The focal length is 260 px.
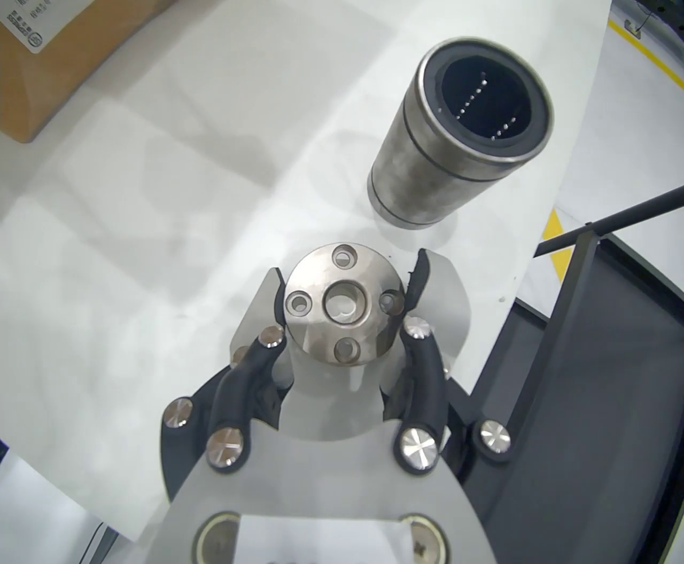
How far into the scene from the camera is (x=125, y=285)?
12.8cm

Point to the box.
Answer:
[54, 70]

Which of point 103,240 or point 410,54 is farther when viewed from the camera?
point 410,54

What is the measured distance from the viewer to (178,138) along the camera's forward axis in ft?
0.463

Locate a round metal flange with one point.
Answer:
(342,304)

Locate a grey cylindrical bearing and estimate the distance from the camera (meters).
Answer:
[459, 134], 0.081 meters

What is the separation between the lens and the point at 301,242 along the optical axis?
0.138 meters

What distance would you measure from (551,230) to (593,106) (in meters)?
0.657

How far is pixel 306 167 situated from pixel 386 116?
0.060 meters

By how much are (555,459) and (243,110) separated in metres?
0.538

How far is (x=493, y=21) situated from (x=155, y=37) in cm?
23.8

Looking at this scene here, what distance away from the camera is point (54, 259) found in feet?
0.415

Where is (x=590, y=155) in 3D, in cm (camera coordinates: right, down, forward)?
(104.9, -47.2, 93.9)

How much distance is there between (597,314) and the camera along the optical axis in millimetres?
381

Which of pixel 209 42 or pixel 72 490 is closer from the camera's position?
pixel 72 490

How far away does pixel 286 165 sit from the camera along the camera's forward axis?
143 millimetres

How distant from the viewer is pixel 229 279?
0.435ft

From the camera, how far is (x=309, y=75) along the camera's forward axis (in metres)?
0.153

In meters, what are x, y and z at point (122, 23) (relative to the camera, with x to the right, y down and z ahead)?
(-0.131, -0.154, 0.140)
